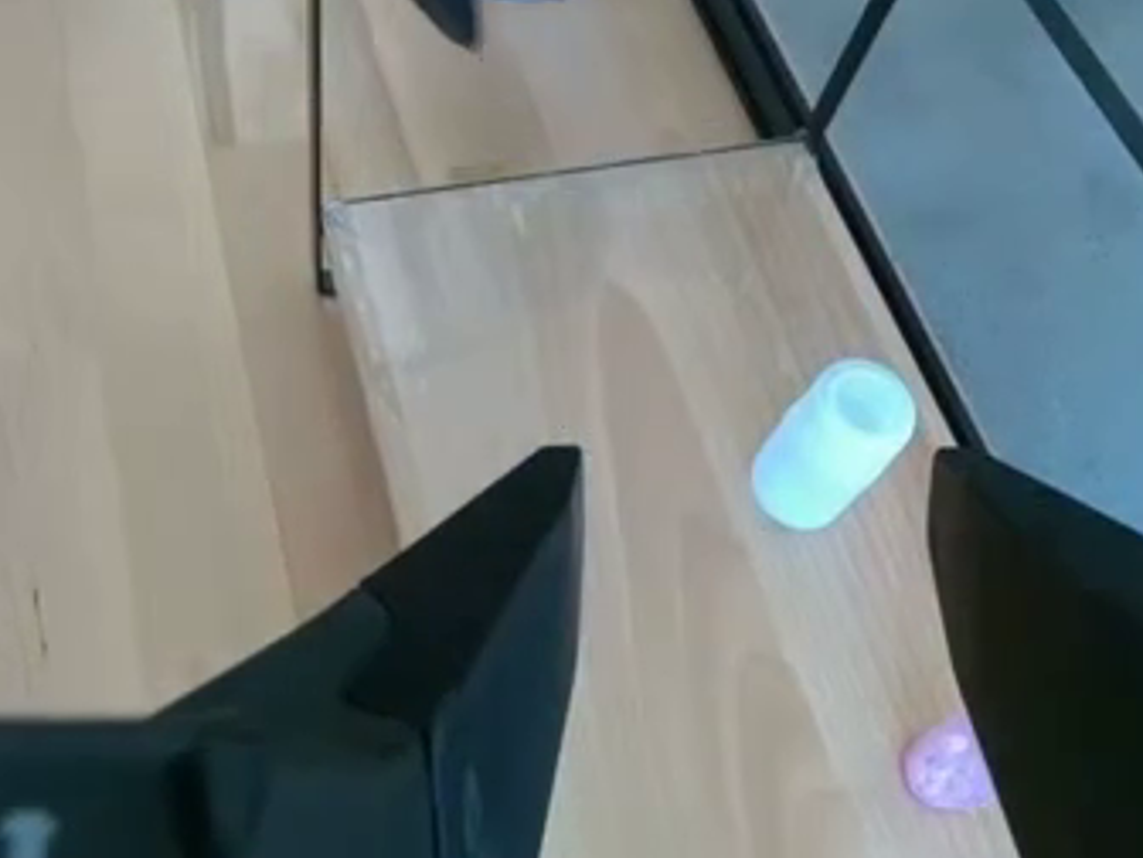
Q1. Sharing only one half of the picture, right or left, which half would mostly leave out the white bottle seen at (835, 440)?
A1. left

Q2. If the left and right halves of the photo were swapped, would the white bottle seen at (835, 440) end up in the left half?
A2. yes

